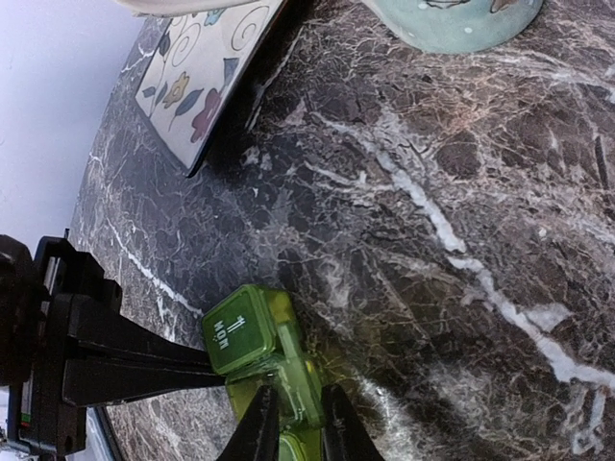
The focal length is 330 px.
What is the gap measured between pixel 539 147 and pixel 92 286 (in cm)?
20.3

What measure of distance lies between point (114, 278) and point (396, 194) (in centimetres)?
30.1

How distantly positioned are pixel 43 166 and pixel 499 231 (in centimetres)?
70.4

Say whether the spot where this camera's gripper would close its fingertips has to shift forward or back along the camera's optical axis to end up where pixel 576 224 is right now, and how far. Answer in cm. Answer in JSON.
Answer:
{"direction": "back", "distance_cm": 2.1}

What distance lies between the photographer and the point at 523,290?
8.1 centimetres

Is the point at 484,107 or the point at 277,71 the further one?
the point at 277,71

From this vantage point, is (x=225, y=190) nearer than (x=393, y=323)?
No

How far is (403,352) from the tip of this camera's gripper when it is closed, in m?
0.038

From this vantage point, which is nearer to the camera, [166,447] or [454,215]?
[454,215]

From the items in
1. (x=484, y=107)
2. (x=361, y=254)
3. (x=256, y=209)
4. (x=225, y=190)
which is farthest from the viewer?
(x=225, y=190)

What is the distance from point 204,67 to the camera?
8.64 inches

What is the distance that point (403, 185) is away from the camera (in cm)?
11.4

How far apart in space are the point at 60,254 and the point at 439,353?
0.165 metres

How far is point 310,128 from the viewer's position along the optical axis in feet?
0.488

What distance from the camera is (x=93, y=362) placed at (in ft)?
0.352

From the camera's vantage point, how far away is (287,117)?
161mm

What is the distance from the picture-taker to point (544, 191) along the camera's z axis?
0.080 m

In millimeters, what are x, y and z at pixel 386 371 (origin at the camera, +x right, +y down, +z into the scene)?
(31, 50, 107)

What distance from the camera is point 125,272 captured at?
0.282m

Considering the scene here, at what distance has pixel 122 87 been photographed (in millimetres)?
439

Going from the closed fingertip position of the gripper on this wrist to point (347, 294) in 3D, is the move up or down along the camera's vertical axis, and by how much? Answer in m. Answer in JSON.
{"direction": "up", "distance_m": 0.028}

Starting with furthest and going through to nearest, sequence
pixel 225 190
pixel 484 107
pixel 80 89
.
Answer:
pixel 80 89 > pixel 225 190 > pixel 484 107

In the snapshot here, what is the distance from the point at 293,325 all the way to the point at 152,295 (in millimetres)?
159

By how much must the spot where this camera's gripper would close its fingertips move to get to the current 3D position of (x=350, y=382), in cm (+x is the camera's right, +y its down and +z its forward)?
(1.9, 0.6, 2.1)

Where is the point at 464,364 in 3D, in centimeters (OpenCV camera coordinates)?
(5.2, 4.2, 8.9)

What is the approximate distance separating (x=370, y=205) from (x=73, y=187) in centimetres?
65.5

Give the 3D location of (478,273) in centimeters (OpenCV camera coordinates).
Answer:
(5.6, 1.3, 9.2)
